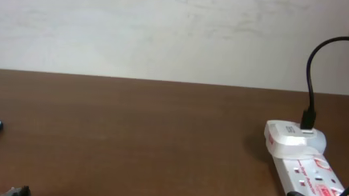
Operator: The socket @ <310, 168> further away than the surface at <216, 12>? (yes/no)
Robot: No.
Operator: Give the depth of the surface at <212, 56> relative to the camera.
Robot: Close to 60.0cm.
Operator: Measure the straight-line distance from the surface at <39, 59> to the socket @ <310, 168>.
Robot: approx 61.5cm
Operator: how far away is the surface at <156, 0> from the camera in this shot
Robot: Its depth is about 55.3cm.
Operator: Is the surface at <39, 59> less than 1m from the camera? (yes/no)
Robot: Yes.
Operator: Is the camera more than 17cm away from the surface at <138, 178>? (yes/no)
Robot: Yes.
